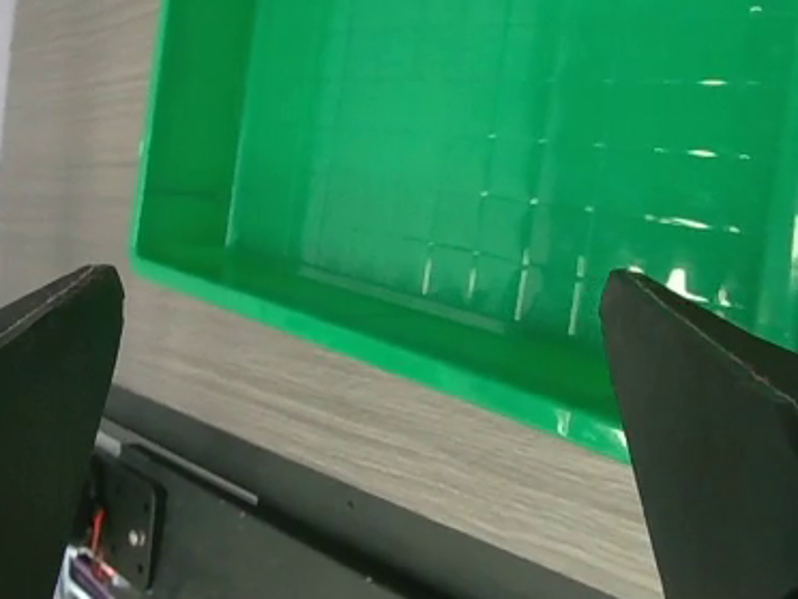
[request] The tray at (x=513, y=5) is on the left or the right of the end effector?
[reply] right
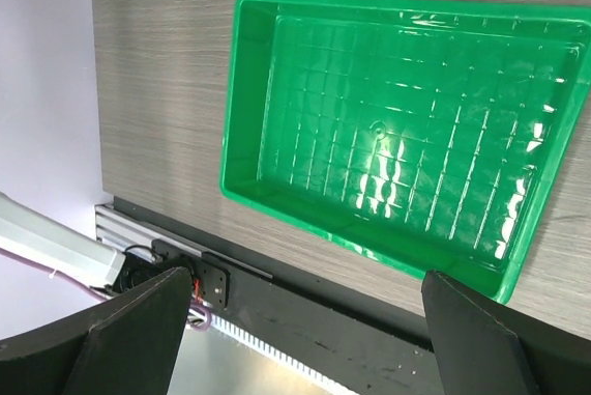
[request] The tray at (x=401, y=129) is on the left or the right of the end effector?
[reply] right
